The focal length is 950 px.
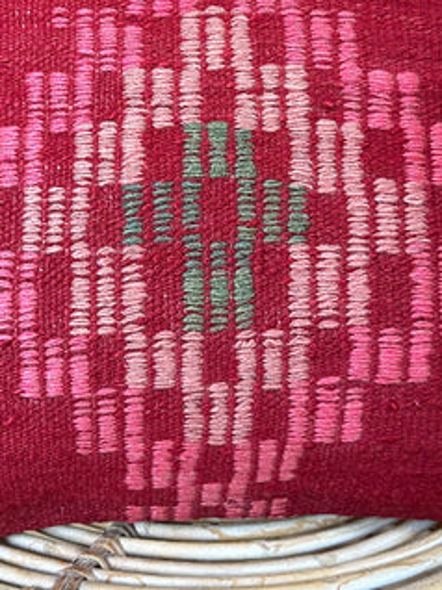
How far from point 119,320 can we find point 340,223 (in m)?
0.12

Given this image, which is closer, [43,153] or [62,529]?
[43,153]

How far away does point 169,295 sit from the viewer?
1.49 feet

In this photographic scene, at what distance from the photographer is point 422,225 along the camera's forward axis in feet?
1.56

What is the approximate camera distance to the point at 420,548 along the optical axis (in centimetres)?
49

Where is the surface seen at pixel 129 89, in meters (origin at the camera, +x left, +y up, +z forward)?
(0.04, 0.10, 0.45)

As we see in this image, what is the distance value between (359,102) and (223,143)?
7 centimetres

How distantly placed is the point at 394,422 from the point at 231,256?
115mm

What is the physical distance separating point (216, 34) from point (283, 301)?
135mm

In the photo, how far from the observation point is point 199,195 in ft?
1.49

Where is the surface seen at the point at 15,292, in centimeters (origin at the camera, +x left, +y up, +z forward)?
(10, 0, 45)

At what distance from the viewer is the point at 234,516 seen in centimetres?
51

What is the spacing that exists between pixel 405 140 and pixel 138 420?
191 mm

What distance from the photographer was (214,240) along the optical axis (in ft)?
1.49

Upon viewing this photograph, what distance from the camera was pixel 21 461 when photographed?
0.46 meters

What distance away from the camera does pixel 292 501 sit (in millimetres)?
504

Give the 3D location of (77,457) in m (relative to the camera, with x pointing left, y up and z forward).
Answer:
(0.07, -0.08, 0.47)

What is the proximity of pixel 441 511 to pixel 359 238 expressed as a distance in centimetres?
15

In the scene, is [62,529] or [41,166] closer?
[41,166]

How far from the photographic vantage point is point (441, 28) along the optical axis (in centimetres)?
48
